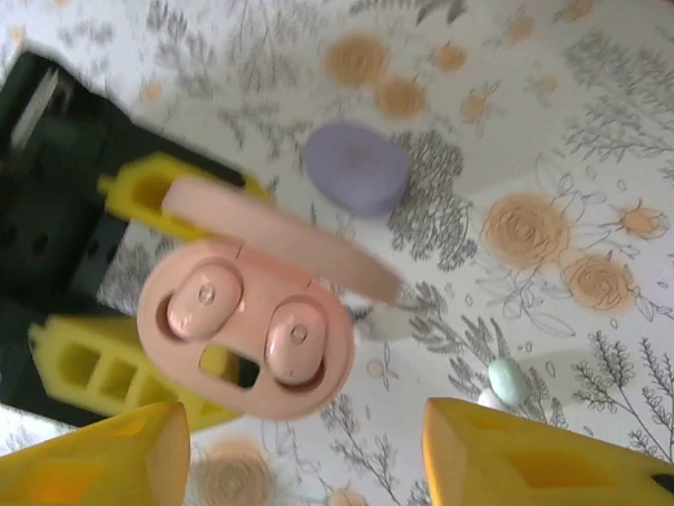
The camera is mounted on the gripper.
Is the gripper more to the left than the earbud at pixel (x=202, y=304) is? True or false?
false
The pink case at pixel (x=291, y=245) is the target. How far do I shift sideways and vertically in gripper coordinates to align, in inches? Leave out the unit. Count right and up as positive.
[-0.1, 1.0]
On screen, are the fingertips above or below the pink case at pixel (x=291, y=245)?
below
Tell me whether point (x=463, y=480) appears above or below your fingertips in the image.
below
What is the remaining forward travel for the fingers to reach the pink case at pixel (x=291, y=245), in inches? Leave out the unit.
0.9
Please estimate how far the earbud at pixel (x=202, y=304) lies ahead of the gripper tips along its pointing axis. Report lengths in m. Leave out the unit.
0.038
